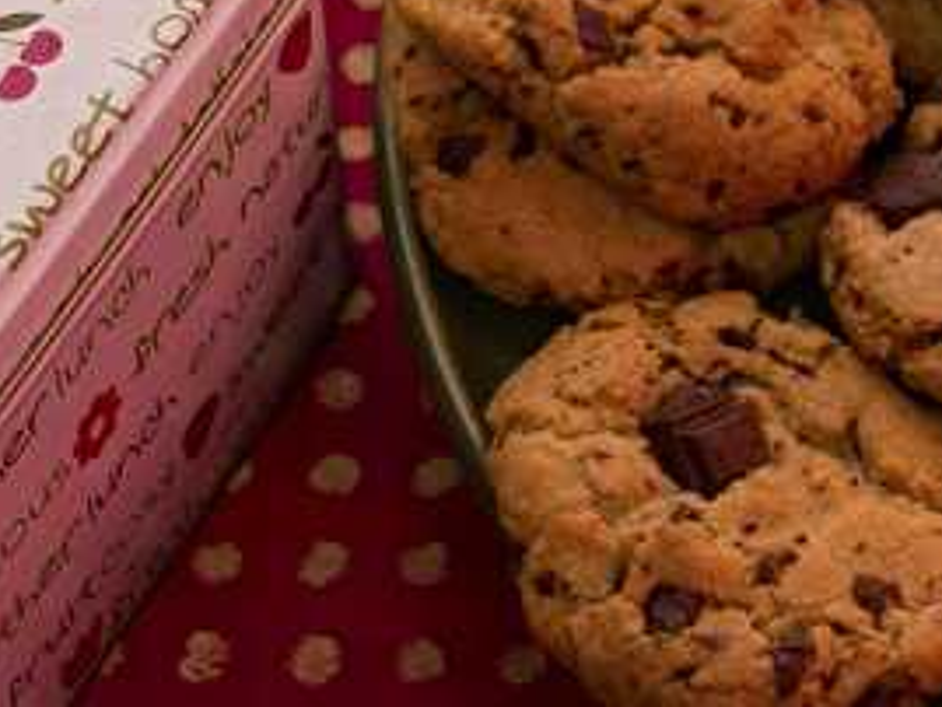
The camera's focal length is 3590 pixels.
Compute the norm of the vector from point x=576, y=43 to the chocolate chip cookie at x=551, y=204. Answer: 2.8 centimeters
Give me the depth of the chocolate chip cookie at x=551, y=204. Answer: 49.2 centimeters
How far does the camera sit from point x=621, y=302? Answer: 49.1 centimeters
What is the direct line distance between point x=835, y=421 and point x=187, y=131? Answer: 9.4 centimeters
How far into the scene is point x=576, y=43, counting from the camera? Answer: 47.4 centimeters
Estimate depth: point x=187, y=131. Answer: 47.3 centimeters
